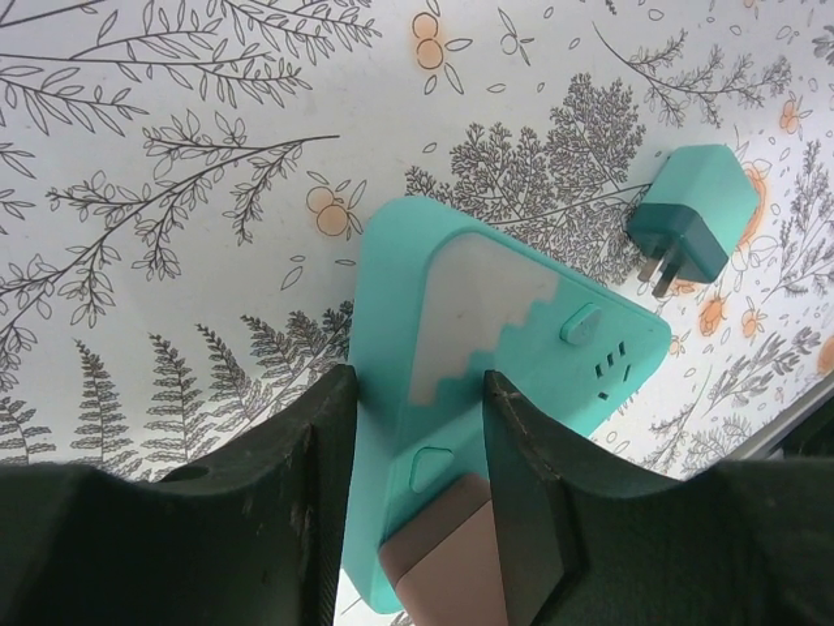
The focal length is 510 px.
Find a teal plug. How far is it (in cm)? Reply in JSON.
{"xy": [687, 224], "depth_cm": 19.9}
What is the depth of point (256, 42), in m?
0.139
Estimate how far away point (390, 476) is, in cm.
14.2
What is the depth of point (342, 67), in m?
0.151
